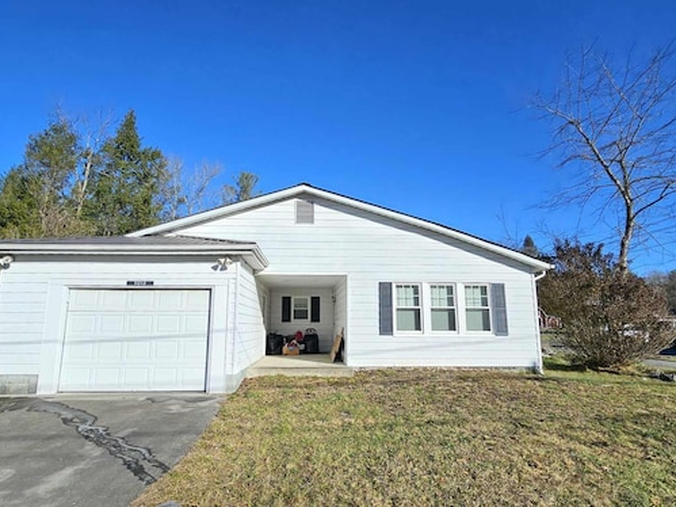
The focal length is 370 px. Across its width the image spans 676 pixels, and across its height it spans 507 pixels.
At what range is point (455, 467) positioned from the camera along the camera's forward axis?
12.8 feet

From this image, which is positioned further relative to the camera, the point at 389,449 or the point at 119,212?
the point at 119,212

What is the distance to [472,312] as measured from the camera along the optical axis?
1012 centimetres

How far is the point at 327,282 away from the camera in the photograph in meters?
11.2

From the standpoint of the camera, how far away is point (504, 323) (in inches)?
396

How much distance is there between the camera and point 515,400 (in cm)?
693

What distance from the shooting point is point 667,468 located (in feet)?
13.8

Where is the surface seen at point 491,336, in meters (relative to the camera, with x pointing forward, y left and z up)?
(9.99, -3.84, -2.13)

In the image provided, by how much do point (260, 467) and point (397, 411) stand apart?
2.83 metres

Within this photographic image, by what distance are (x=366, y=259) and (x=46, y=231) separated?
1679cm

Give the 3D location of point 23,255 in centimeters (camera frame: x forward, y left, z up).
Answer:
(680, 625, -4)

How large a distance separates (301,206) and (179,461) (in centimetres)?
719

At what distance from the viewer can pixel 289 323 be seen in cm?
1253

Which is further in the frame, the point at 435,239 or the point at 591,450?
the point at 435,239

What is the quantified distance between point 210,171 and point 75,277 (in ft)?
63.4

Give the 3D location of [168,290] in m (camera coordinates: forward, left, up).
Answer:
(7.15, 3.41, -0.75)

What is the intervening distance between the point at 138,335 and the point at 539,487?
21.7 feet

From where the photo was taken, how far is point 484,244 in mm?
10204

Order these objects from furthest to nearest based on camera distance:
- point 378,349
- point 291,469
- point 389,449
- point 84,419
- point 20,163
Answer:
point 20,163
point 378,349
point 84,419
point 389,449
point 291,469

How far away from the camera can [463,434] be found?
494cm

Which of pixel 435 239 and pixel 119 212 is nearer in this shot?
pixel 435 239

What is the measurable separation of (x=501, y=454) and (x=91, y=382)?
6914 millimetres

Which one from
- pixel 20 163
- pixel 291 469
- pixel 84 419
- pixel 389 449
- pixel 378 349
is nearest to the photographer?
pixel 291 469
